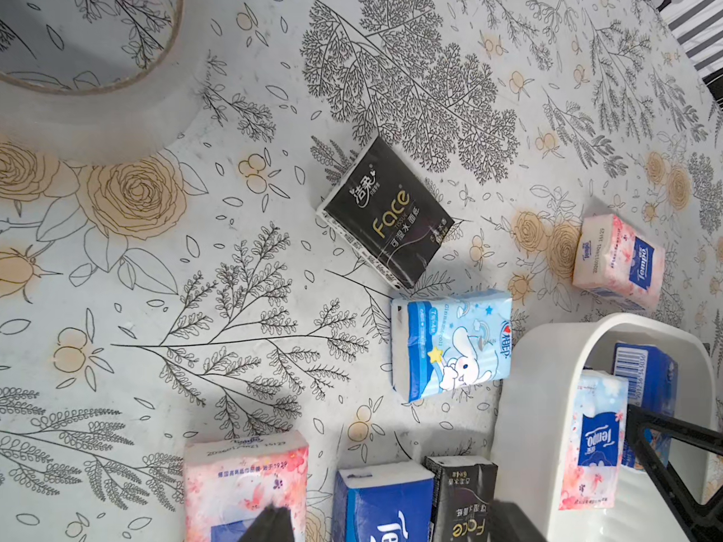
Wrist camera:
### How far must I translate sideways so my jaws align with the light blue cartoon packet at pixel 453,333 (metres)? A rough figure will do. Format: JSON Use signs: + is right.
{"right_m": 0.04}

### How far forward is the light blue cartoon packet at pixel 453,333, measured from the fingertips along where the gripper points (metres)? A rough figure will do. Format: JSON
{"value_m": 0.12}

